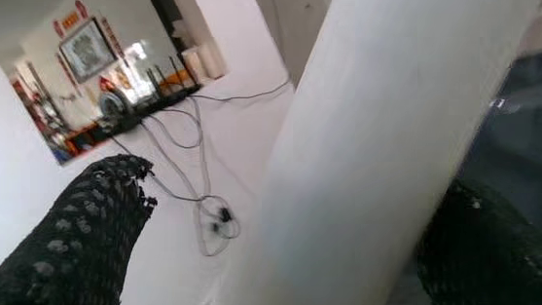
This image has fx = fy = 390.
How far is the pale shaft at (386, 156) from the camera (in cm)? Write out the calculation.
Actual span ≈ 3.3 cm
Edges: (287, 116), (449, 182)
Apparent span = √((449 - 287)² + (182 - 116)²) = 175 px
Depth = focal length · actual span / apparent span = 390 · 3.3 / 175 = 7.4 cm
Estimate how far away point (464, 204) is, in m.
0.076
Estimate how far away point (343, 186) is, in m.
0.070
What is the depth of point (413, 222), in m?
0.073
